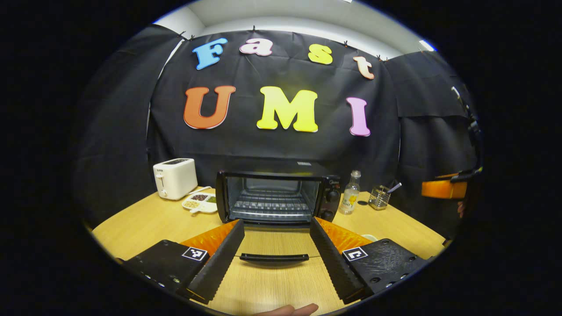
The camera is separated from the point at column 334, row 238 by 9.1cm.
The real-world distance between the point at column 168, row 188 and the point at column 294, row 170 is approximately 48.0cm.
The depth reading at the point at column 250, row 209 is 40.3cm.
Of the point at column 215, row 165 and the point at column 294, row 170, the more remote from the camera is the point at column 215, row 165.
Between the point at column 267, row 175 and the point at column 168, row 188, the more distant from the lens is the point at column 168, row 188.
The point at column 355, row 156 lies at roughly 74.4cm from the camera.
